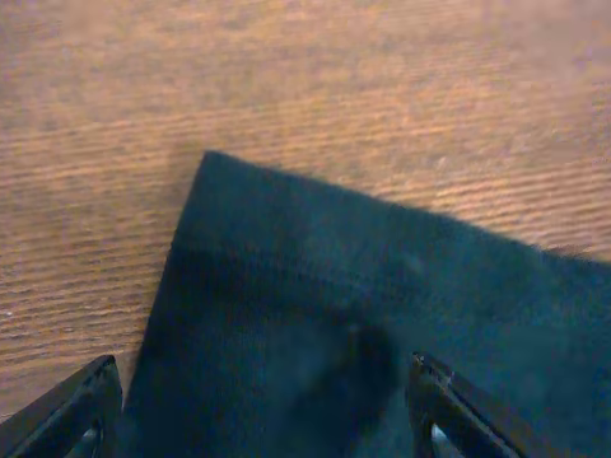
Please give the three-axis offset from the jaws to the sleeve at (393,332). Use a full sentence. To touch the sleeve at (393,332), the robot must shift its gripper 3.4 centimetres right, 0.0 centimetres up and 1.5 centimetres forward.
